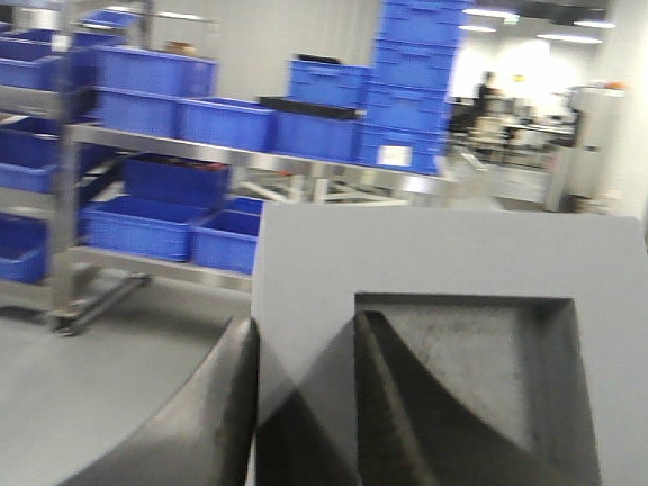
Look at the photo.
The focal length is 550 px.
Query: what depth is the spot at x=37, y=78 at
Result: About 207.6 centimetres.
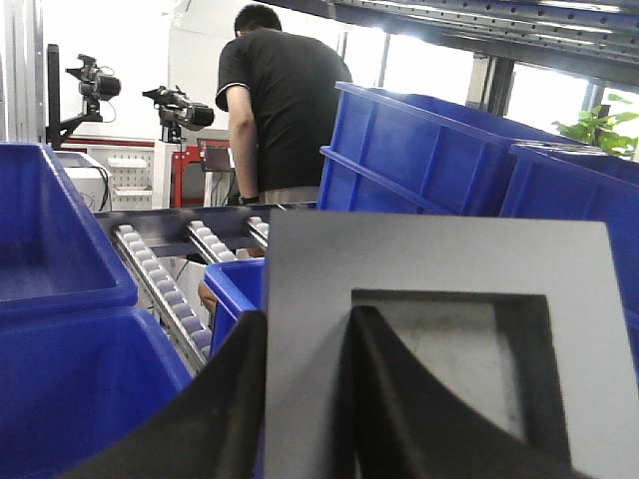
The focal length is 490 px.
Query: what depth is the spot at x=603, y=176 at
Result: About 69.0 centimetres.
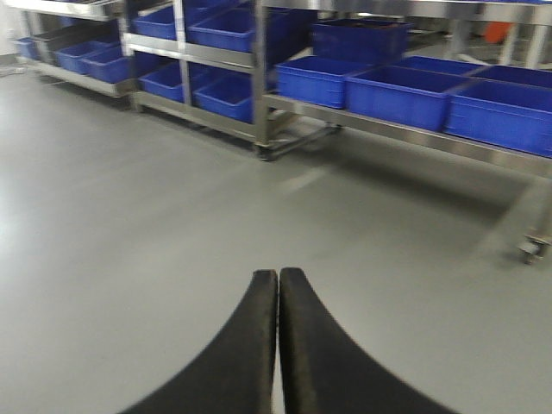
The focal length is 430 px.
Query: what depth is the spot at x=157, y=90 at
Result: About 308.8 centimetres.
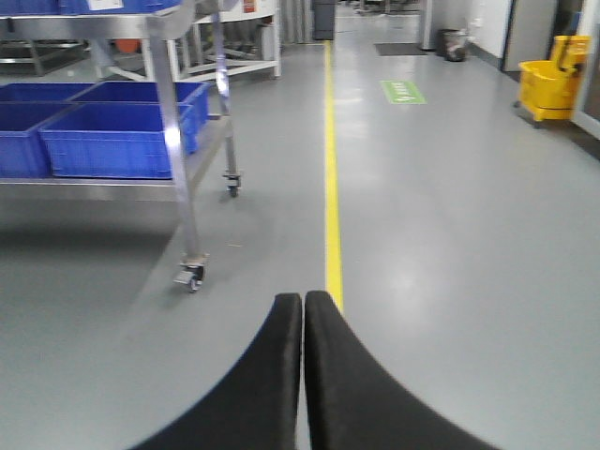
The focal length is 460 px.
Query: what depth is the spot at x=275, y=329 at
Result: About 9.6 centimetres.
